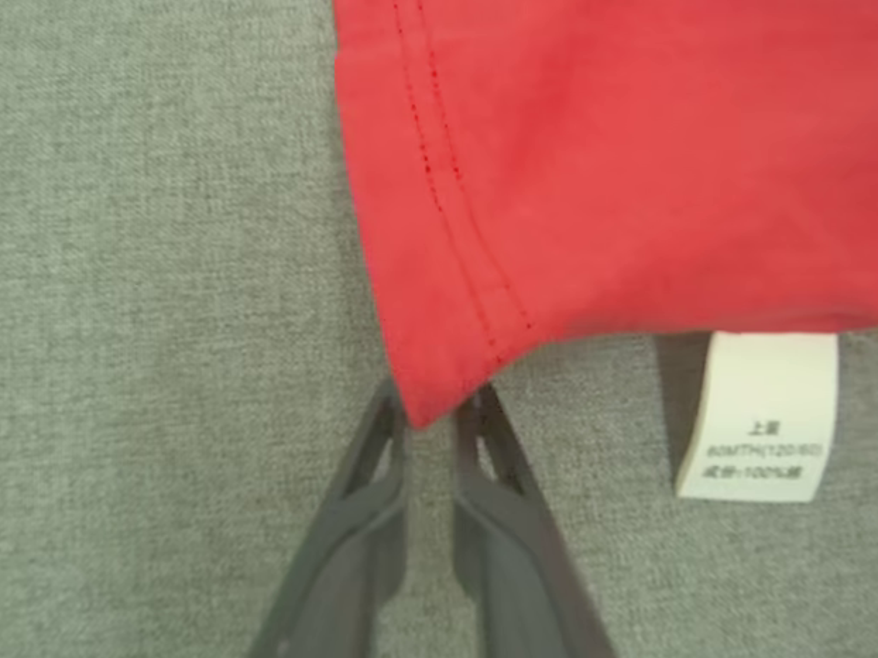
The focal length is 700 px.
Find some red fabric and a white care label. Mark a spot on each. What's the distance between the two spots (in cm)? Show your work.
Red fabric: at (794, 86), depth: about 13.3 cm
White care label: at (760, 417), depth: about 11.0 cm
Difference in the image plane: about 6.3 cm
Depth difference = 13.3 - 11.0 = 2.3 cm
Distance = sqrt(difference in the image plane^2 + depth difference^2) = sqrt(6.3^2 + 2.3^2) = 6.7 cm
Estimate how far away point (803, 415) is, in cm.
11.0
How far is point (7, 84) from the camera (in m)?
0.133
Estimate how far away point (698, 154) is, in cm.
11.9
